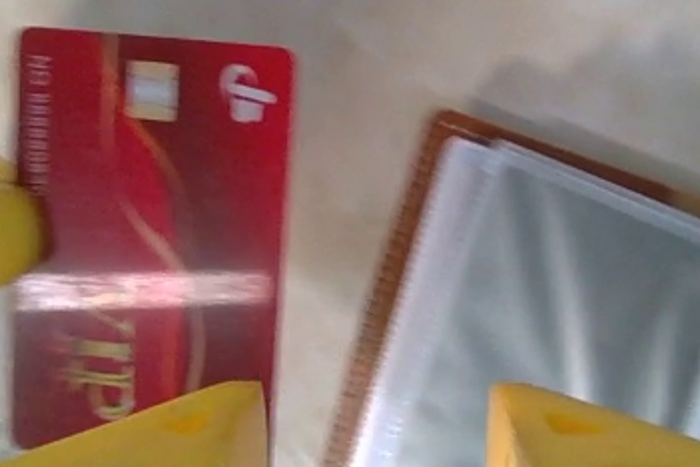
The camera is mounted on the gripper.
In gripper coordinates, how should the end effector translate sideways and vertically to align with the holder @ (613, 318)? Right 0.043 m and down 0.021 m
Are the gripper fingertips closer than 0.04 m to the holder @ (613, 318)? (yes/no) No
